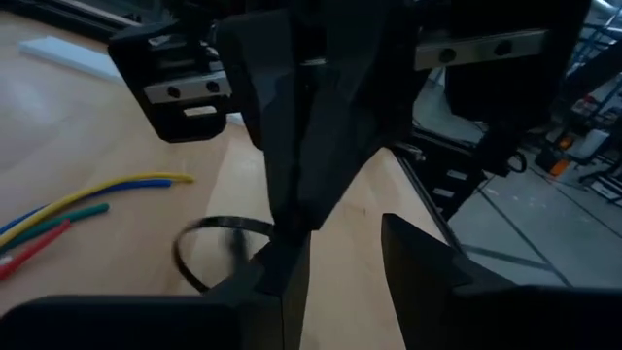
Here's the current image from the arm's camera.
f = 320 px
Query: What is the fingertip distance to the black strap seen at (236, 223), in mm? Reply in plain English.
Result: The distance separating the black strap seen at (236, 223) from the fingertips is 150 millimetres.
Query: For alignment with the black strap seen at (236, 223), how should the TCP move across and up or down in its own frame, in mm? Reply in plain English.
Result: The sideways and vertical offset from the gripper's axis to the black strap seen at (236, 223) is 69 millimetres to the left and 60 millimetres down.
